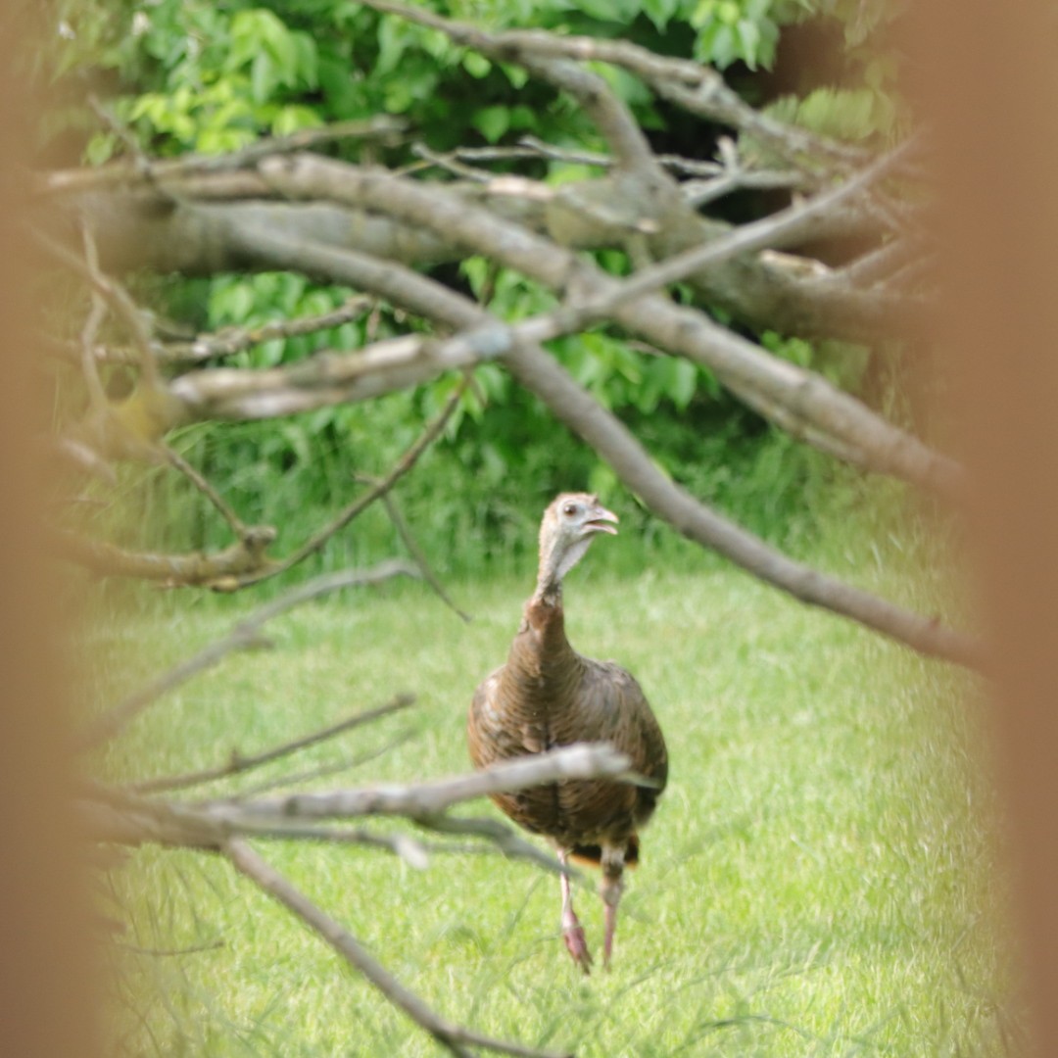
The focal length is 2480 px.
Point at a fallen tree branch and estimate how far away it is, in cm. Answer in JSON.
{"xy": [616, 442], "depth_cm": 258.6}
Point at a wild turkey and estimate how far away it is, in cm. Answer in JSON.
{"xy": [564, 717], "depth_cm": 477.2}
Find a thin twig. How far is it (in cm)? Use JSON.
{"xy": [434, 791], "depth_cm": 252.6}
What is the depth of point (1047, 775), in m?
2.368
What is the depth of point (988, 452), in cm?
235.3
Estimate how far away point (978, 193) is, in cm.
233.7
